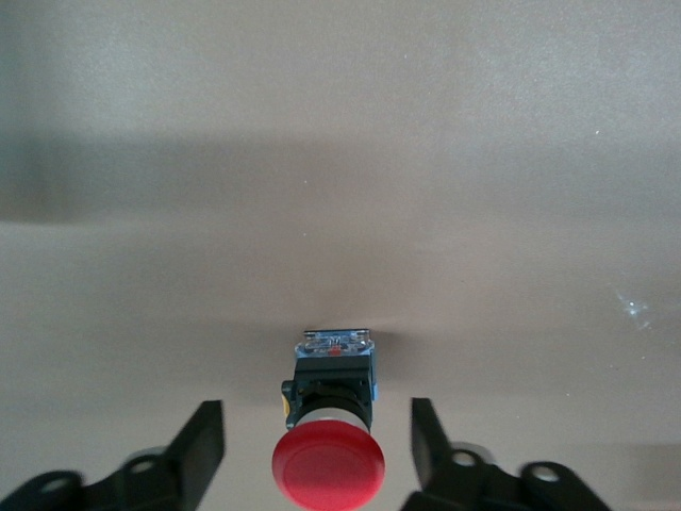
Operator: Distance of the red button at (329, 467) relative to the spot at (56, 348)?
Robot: 0.164 m
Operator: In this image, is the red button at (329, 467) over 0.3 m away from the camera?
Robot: no
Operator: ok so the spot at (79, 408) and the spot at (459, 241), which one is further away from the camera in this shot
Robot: the spot at (79, 408)
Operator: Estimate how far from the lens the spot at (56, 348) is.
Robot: 0.213 m
